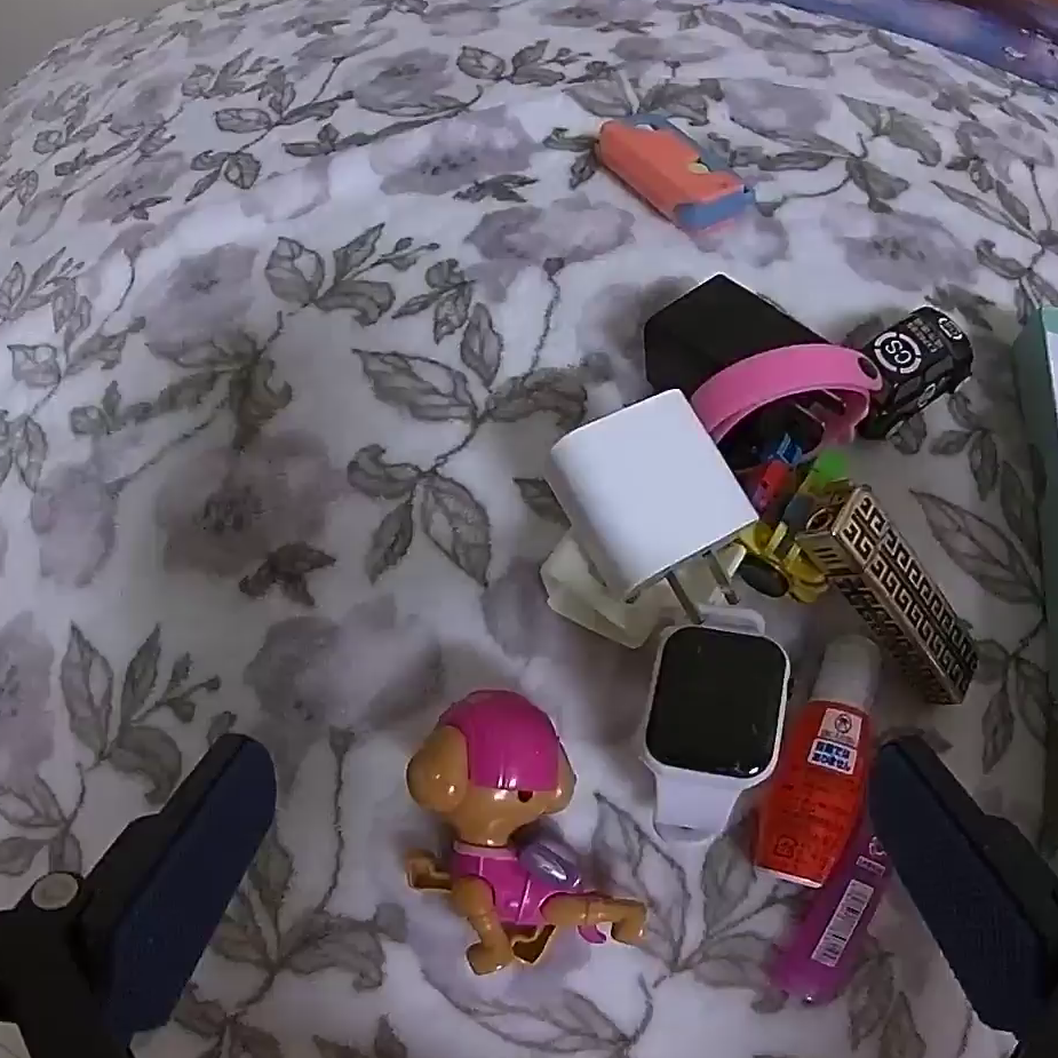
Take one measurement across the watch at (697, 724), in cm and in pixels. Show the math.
Physical span ≈ 3.3 cm
Edge pixels: (647, 716), (779, 738)
Span in pixels = √((779 - 647)² + (738 - 716)²) = 134 px
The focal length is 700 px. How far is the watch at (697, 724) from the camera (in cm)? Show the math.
Depth = focal length · physical span / span in pixels = 700 · 3.3 / 134 = 17.2 cm
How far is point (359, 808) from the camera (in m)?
0.20
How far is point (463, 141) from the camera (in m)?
0.30
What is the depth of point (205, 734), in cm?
20.6
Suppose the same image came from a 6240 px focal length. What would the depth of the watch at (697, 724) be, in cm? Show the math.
Depth = focal length · physical span / span in pixels = 6240 · 3.3 / 134 = 153.7 cm
